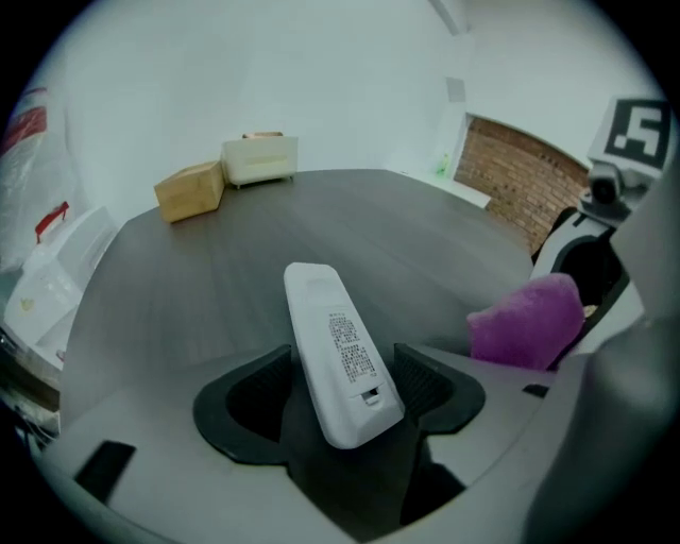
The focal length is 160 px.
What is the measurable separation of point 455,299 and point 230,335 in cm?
22.0

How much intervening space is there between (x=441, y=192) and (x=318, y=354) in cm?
78.3

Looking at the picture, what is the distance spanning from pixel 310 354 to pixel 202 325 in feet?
0.35

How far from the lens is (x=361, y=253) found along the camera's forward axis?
0.652 feet

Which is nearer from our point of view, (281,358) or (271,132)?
(281,358)

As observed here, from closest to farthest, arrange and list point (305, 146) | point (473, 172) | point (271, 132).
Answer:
point (271, 132), point (305, 146), point (473, 172)

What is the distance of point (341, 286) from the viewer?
112 mm

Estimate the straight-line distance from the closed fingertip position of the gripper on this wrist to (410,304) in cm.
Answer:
7.1

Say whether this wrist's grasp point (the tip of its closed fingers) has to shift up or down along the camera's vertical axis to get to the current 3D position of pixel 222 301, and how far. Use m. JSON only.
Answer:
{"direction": "up", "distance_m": 0.024}

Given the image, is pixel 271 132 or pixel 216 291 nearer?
pixel 216 291

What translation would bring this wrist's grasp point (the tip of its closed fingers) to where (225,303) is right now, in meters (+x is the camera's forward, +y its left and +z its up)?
(0.016, 0.115, 0.023)

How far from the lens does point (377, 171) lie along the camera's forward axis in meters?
0.75

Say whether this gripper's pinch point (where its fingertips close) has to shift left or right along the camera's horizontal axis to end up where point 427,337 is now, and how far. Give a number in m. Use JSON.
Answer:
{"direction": "right", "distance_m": 0.064}

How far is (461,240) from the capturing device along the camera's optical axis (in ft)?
0.87

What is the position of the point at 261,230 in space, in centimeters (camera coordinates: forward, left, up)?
(22.0, 12.0, 6.0)

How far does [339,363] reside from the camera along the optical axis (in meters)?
0.08

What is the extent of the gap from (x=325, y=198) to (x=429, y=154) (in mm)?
1250

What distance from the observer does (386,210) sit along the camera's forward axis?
0.32 meters

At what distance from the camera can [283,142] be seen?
35.2 centimetres

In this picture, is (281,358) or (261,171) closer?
(281,358)

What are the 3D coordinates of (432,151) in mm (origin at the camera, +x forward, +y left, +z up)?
(1019, -727, 961)

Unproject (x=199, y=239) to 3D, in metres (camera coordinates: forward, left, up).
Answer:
(0.192, 0.217, 0.046)

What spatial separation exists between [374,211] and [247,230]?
0.23 metres

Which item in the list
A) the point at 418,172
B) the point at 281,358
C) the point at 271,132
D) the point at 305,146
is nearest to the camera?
the point at 281,358

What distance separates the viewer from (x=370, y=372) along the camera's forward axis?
0.08 metres

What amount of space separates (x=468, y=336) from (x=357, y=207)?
0.935ft

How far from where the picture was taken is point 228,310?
0.12 meters
